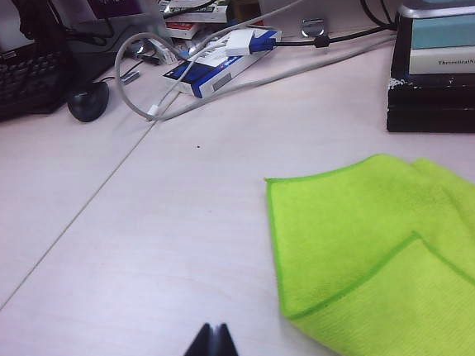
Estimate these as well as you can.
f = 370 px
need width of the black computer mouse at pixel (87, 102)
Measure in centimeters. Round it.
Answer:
7 cm.
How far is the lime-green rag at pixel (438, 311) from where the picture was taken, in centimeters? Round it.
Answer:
24 cm.
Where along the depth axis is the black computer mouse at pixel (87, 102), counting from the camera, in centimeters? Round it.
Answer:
60 cm.
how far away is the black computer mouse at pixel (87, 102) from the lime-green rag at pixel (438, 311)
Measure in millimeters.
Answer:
558 mm.
